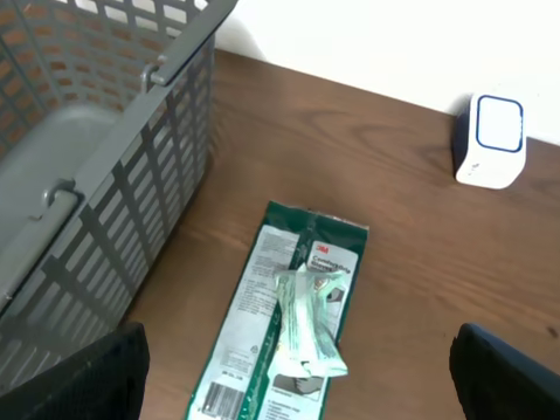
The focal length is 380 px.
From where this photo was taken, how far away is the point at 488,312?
0.475 m
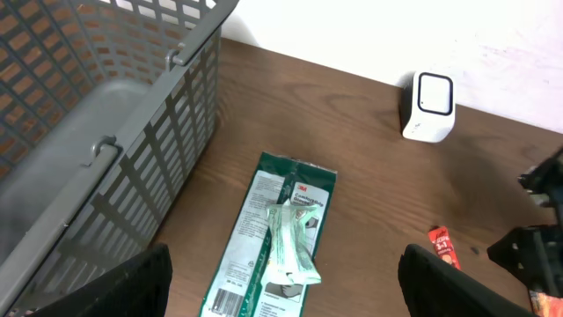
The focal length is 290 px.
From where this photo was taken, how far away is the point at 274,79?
0.624 m
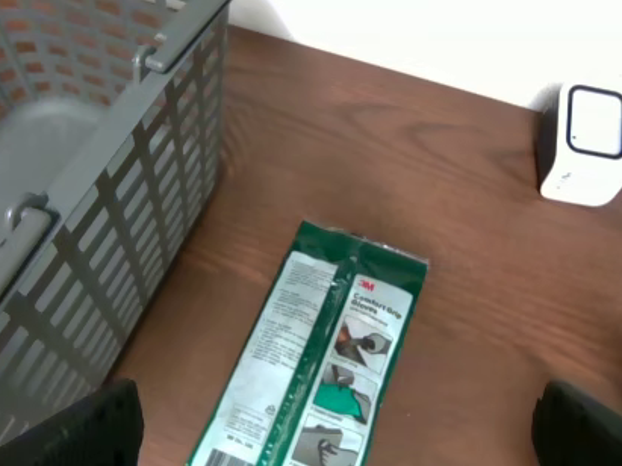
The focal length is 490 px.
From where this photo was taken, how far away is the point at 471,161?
0.593 m
